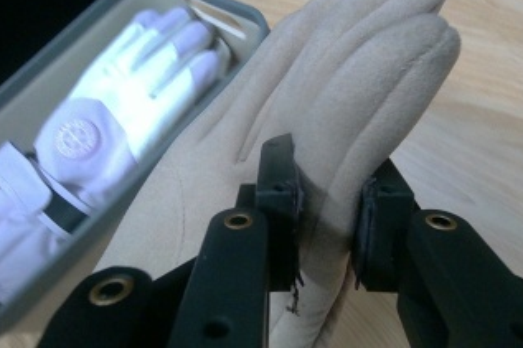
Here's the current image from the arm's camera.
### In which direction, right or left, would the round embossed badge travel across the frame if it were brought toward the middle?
right

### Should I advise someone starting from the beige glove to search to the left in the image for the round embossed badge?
yes

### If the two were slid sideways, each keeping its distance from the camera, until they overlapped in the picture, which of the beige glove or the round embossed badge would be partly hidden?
the round embossed badge

